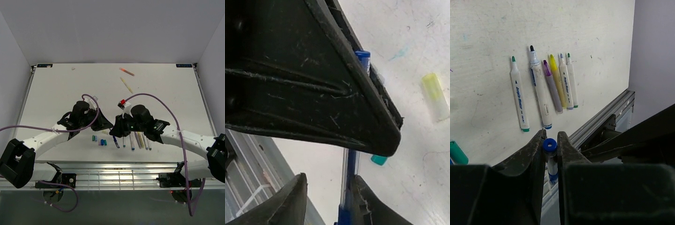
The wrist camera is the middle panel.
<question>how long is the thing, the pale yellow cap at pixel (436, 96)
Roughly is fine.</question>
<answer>Roughly 4 cm</answer>
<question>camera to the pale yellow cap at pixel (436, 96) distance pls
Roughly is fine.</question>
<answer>Roughly 24 cm</answer>
